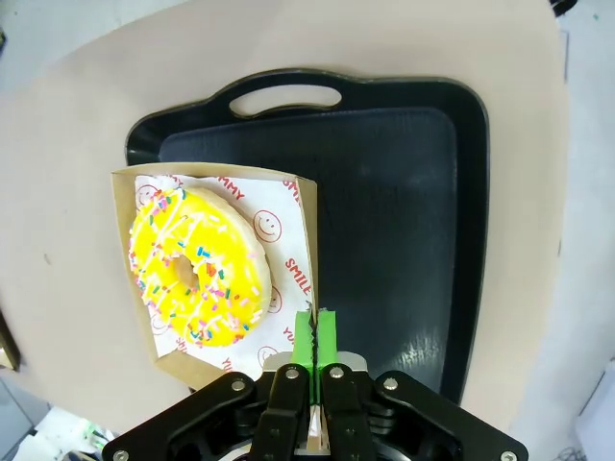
Input: From where the camera stands, is point (x=164, y=273) or point (x=61, y=437) closer?
Output: point (x=164, y=273)
Input: How much depth separates point (x=548, y=295) from point (x=70, y=155), in centimeters? Roughly is fine.
Output: 4
Input: For this image, determine the depth of point (x=483, y=29). In centimeters, please. Roughly is fine.
Output: 20
Input: Check whether the distance from the camera to point (x=238, y=244) exceeds 30 cm.
Output: No.
Input: what is distance of point (x=482, y=237) to the camera
In centimeters, please. Roughly is fine.
Output: 23
